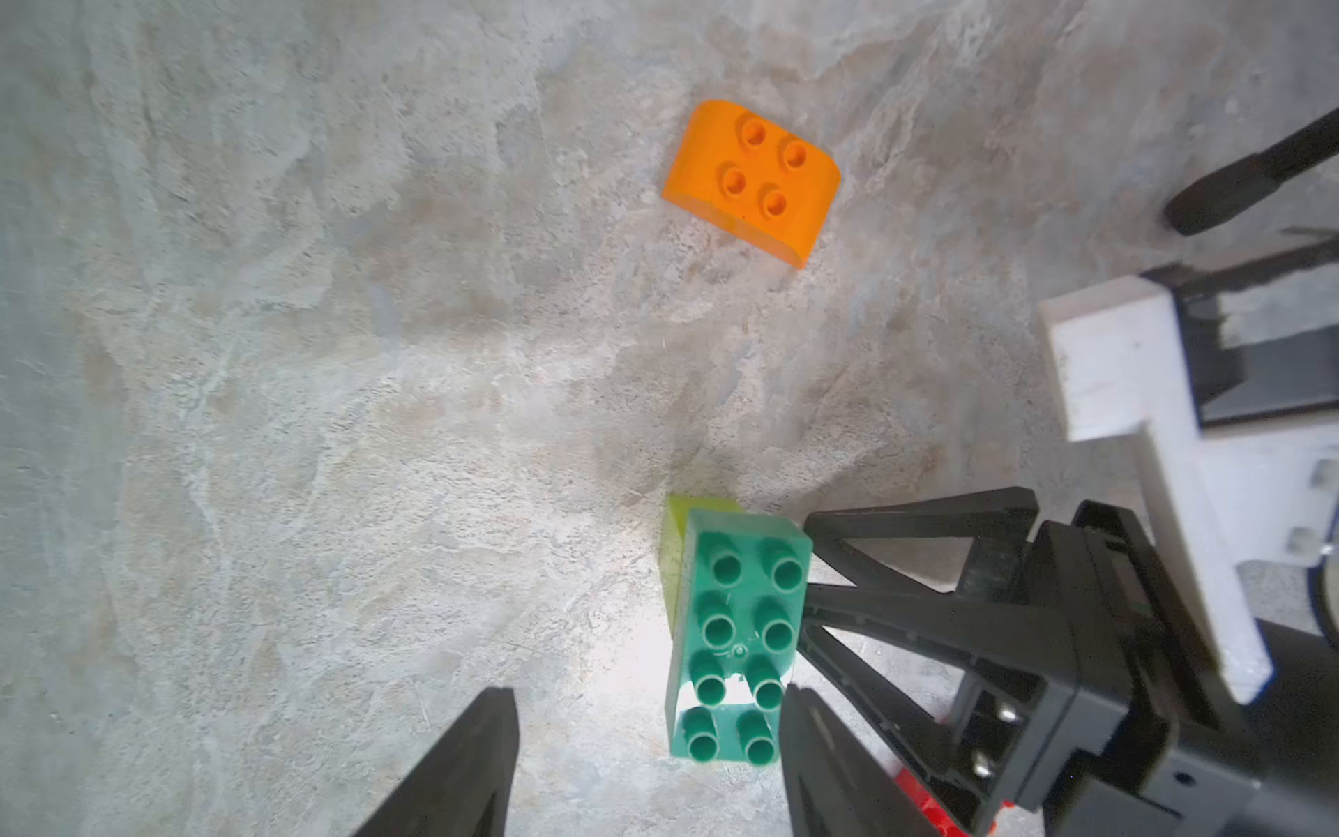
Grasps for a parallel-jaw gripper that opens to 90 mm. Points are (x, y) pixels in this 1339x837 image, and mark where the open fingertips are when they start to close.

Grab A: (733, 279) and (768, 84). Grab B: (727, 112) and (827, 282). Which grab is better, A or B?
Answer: A

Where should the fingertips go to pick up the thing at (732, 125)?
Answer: [[722, 260], [786, 110]]

